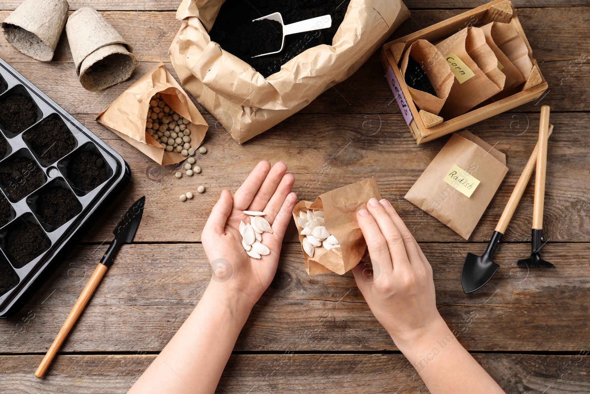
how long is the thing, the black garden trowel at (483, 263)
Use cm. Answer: 25.6 cm.
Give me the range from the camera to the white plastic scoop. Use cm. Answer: 51.9 cm.
